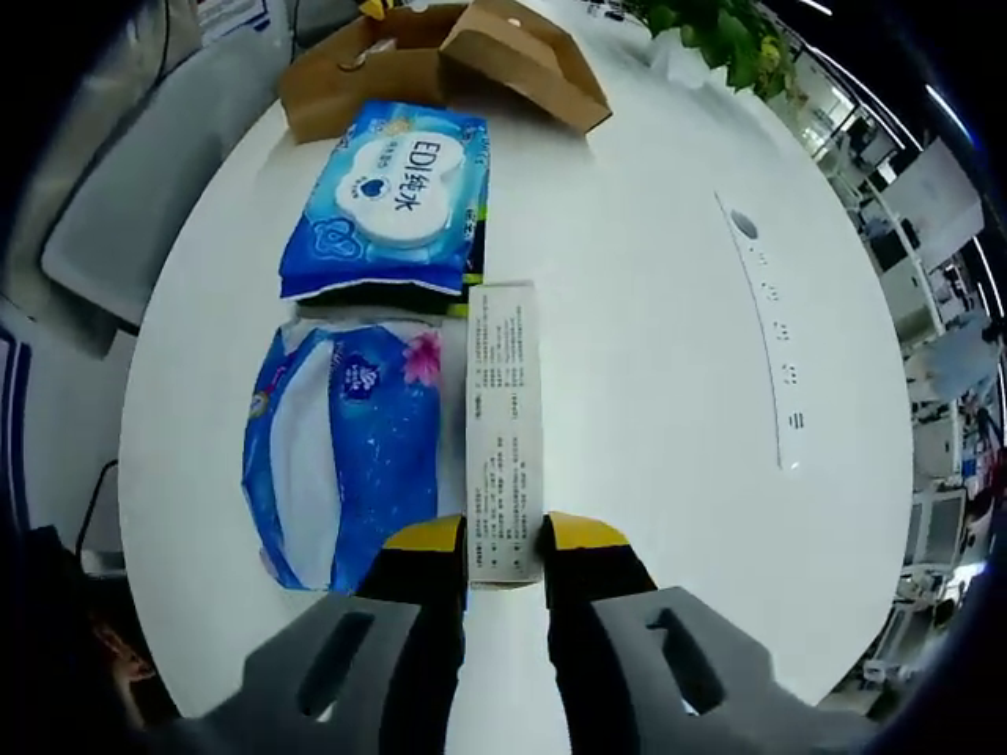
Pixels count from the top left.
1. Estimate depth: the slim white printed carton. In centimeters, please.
~11.3 cm.
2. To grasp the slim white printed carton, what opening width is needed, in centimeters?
~2.6 cm.
